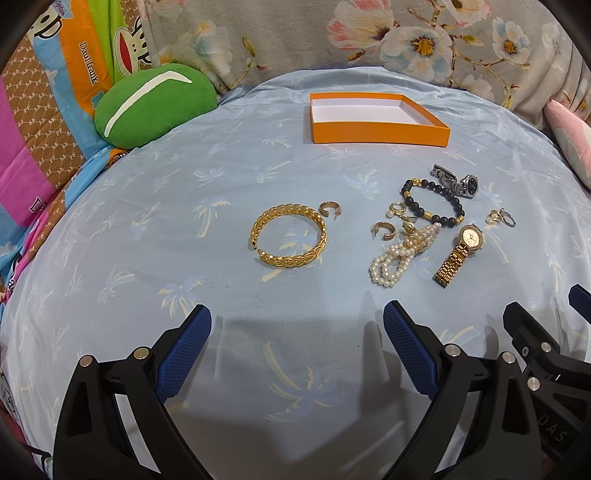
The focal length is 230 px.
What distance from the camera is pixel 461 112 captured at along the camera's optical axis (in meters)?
0.362

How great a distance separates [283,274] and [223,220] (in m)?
0.084

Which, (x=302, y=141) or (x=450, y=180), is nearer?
(x=450, y=180)

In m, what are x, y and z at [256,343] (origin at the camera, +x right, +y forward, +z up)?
(-0.023, 0.121, -0.060)

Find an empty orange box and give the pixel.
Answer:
(377, 118)

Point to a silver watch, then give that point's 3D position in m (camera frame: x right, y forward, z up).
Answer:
(456, 184), at (0.166, 0.186, 0.057)

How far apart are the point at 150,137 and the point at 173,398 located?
559 mm

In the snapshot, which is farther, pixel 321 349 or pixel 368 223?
pixel 368 223

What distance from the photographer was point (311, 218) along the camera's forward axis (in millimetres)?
184

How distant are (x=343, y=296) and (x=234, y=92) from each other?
0.674 meters

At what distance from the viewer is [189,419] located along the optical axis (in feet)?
0.288

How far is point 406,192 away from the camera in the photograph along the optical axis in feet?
0.625

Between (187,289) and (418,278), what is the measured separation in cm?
16.4

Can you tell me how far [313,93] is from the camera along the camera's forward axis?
39.9 cm

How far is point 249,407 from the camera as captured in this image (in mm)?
94

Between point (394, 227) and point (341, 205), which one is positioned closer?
point (394, 227)

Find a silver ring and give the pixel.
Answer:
(506,218)

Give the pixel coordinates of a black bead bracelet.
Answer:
(432,201)

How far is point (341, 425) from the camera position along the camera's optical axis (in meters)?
0.084

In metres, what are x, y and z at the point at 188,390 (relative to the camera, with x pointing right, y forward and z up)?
(-0.063, 0.101, -0.088)

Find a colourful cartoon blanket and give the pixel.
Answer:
(55, 110)

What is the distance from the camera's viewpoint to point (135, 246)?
0.190m

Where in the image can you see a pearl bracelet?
[403,254]
